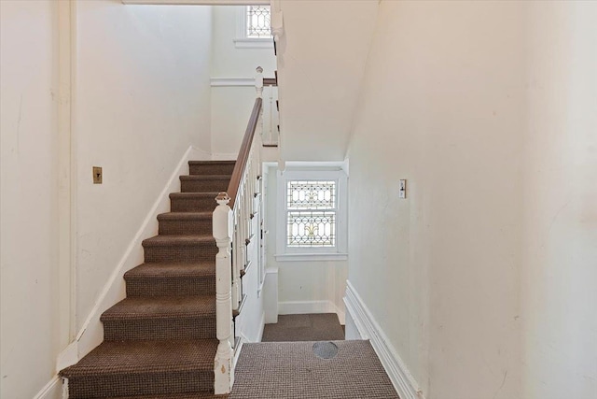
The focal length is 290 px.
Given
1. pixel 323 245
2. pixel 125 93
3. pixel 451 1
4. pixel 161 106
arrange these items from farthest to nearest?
pixel 323 245
pixel 161 106
pixel 125 93
pixel 451 1

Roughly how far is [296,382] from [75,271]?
1360 mm

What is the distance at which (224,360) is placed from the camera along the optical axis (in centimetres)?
154

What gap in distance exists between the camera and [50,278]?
4.81ft

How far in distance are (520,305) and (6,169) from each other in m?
1.92

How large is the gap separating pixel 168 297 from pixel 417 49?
2.16 meters

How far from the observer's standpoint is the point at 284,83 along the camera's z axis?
2.40 meters

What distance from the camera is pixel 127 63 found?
2143mm

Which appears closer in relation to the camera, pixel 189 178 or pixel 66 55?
pixel 66 55

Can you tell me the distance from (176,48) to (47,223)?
238cm

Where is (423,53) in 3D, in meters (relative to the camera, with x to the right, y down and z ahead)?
(0.56, -0.66, 1.30)

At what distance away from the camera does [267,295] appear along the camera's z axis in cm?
427

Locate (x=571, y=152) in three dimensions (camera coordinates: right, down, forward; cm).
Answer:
(62, -11, 65)

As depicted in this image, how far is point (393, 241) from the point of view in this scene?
1.68 meters

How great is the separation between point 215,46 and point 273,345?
405 cm

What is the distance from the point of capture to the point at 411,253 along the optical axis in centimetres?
142

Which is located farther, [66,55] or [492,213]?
[66,55]

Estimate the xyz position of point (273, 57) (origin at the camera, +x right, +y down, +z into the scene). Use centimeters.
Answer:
(-37, -211, 428)

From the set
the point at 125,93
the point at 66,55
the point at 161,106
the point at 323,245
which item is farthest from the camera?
the point at 323,245

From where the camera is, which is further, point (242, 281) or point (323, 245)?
point (323, 245)

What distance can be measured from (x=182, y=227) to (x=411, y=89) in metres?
2.15

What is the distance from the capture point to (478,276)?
3.08ft

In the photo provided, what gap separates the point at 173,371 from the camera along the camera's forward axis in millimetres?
1524
